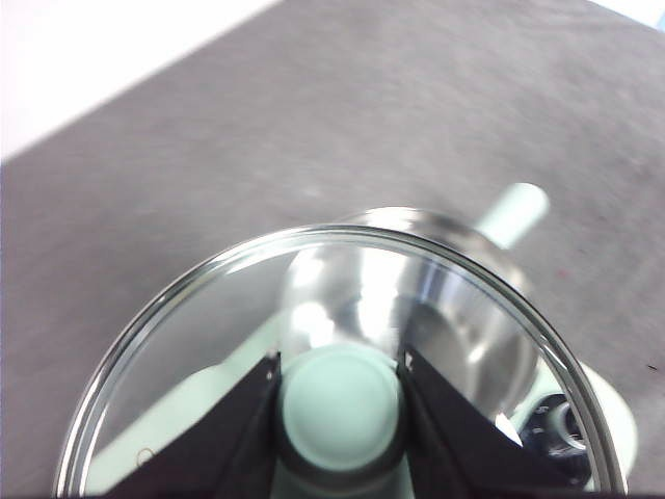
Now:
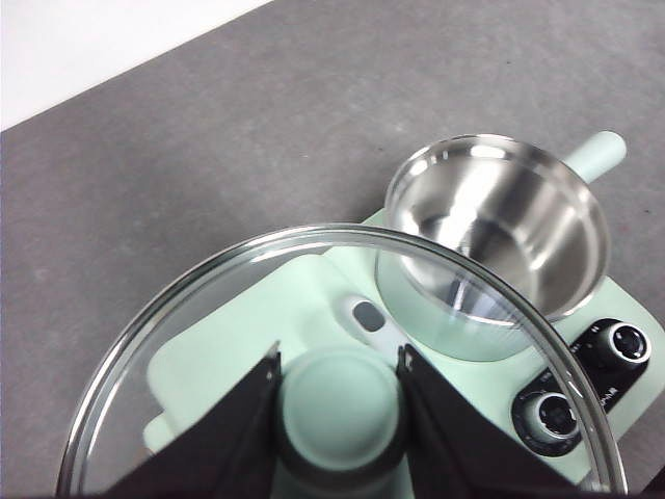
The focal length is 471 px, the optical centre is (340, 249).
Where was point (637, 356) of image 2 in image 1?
hidden
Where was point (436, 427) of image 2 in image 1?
on the gripper
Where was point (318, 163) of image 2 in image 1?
[224, 243]
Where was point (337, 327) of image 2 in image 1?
hidden
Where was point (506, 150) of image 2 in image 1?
[414, 223]
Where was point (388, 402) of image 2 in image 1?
moved
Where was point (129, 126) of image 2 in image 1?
[0, 227]
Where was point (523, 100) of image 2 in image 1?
[438, 146]
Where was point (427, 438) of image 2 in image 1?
on the gripper
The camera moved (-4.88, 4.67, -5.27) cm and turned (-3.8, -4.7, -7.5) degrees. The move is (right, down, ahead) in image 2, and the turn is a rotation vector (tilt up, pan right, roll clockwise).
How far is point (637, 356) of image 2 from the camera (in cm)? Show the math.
In image 1: hidden, so can't triangulate
Depth ≈ 35.9 cm
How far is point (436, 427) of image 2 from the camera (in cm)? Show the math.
In image 1: it moves with the camera, so can't triangulate
Depth ≈ 8.4 cm
